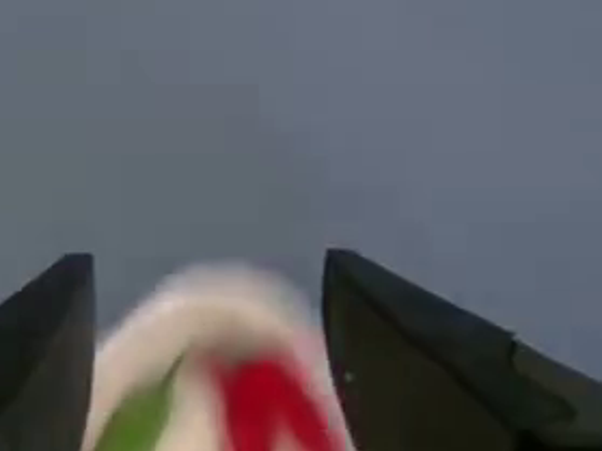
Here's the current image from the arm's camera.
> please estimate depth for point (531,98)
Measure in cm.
Looking through the camera, point (531,98) is about 26.1 centimeters away.
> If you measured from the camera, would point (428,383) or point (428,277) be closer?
Of the two, point (428,383) and point (428,277), the one nearest the camera is point (428,383).
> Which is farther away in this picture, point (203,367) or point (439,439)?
In terms of distance to the camera, between point (203,367) and point (439,439) the larger belongs to point (203,367).
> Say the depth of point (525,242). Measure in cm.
The camera is separated from point (525,242) by 26.2 centimeters.
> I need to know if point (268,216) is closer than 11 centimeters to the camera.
No.
